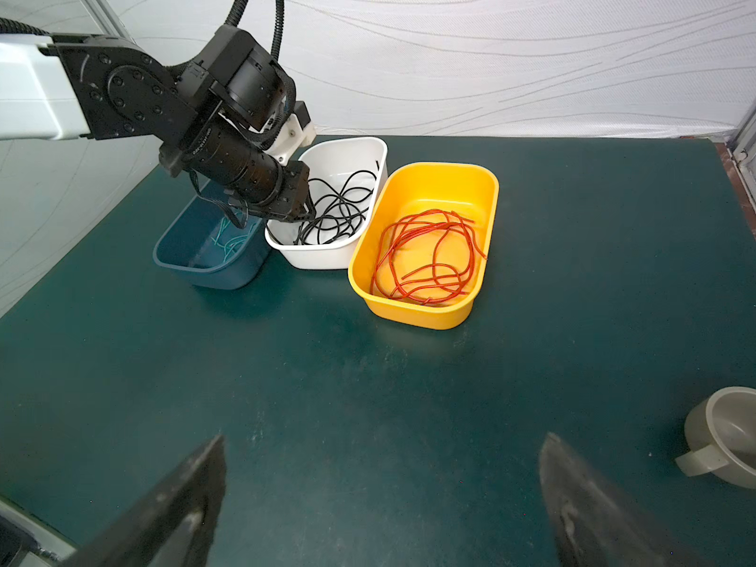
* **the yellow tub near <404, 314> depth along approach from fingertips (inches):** 10
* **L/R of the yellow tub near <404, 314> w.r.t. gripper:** right
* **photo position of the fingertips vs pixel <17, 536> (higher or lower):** higher
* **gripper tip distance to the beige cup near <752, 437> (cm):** 37
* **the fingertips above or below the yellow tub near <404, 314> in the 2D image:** below
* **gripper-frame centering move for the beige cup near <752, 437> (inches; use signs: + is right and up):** [13, -6]
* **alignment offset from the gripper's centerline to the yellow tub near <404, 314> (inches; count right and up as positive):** [1, -5]
